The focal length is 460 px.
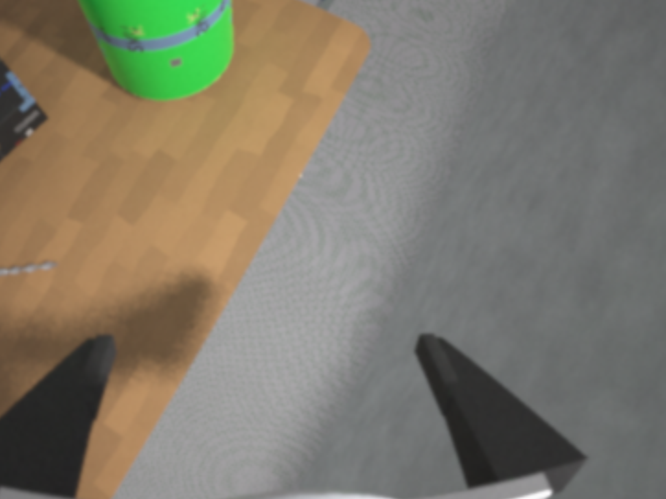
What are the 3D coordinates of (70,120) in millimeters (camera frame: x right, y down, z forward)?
(-145, -73, 219)

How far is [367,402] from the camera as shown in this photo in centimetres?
90.4

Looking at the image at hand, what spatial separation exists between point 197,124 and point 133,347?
0.122 m

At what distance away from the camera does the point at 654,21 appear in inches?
16.75

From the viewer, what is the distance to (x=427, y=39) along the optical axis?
4.361ft

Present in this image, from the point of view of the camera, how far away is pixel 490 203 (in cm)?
80.8

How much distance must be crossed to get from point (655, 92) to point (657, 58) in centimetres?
5.3

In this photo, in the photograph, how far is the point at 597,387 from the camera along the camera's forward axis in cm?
32.5

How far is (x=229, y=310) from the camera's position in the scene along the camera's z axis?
41.28 inches

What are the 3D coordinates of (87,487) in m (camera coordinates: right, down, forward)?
(-0.115, 0.120, 0.181)

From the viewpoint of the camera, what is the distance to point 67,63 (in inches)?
8.88

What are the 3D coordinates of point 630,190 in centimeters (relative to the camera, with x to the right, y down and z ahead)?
(30.4, -5.4, 39.7)

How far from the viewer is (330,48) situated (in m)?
0.256

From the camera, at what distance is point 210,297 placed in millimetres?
213
